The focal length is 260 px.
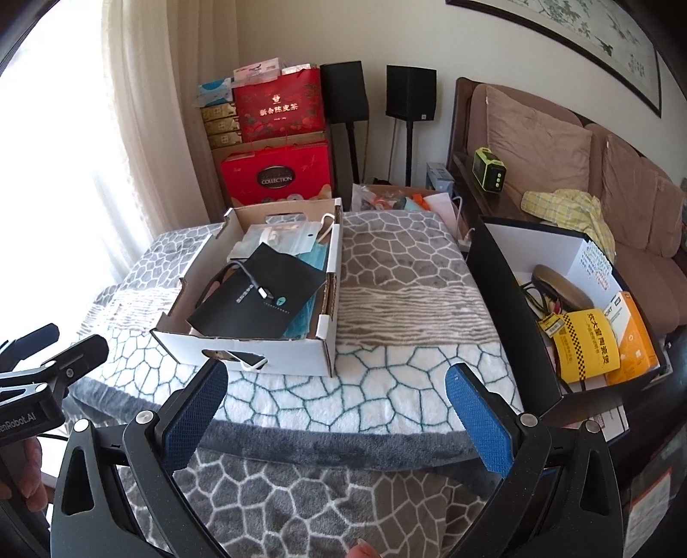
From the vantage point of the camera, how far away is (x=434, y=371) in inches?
9.80

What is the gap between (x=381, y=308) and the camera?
0.313 m

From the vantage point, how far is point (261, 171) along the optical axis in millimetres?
766

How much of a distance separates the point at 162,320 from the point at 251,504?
19.8 cm

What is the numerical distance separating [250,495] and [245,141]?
0.923 m

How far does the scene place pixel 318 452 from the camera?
0.191 m

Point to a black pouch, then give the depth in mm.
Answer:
(261, 301), 270 mm

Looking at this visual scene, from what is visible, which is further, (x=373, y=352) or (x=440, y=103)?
(x=440, y=103)

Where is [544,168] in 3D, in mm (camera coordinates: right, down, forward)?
(878, -499, 787)

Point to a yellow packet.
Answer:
[586,344]

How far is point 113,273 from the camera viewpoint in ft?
1.262

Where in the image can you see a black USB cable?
(253, 281)

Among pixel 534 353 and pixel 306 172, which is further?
pixel 306 172

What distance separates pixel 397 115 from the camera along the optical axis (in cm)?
99.3

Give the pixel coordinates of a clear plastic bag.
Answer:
(278, 241)

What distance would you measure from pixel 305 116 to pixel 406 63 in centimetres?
62.3

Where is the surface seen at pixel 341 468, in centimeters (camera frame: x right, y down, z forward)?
(0.3, 15.0, 17.9)

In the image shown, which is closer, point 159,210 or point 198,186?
point 159,210

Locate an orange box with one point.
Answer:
[635, 339]

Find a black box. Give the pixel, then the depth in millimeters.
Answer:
(511, 309), 274 millimeters

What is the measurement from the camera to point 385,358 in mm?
263

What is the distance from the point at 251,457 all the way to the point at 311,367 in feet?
0.335

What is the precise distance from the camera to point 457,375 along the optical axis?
0.090m
